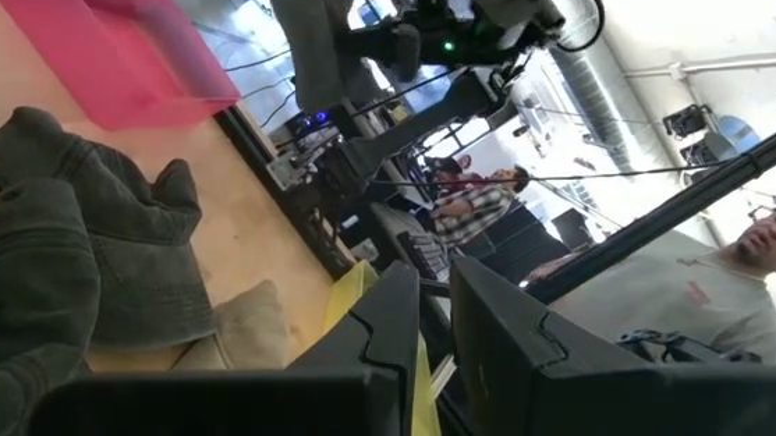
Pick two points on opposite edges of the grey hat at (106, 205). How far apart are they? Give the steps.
Real size ~ 19.5 cm
Edge pixels: (40, 111), (198, 337)
Apparent size = sqrt((198 - 40)**2 + (337 - 111)**2) = 276 px
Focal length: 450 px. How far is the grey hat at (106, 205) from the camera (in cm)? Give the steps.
Distance = focal length * real size / apparent size = 450 * 19.5 / 276 = 31.8 cm
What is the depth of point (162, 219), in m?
0.34
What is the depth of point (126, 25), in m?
0.61
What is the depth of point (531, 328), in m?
0.07
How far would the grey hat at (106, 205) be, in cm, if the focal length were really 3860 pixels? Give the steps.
Distance = focal length * real size / apparent size = 3860 * 19.5 / 276 = 272.7 cm
